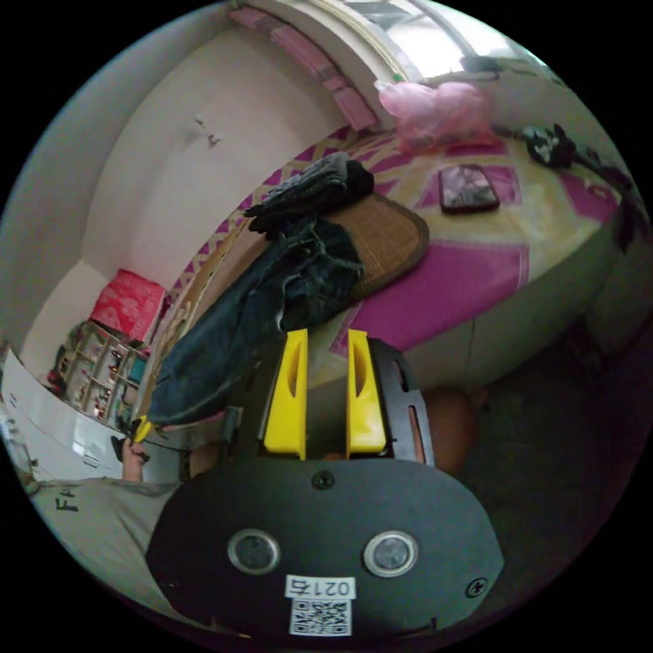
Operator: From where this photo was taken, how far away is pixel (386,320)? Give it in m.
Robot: 0.269 m
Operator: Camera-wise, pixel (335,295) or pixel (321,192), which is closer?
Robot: pixel (335,295)
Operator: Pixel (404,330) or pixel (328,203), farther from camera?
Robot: pixel (328,203)
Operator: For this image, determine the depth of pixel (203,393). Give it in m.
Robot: 0.459 m
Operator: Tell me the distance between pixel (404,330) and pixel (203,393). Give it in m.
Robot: 0.530 m
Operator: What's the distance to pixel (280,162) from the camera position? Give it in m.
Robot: 1.784 m
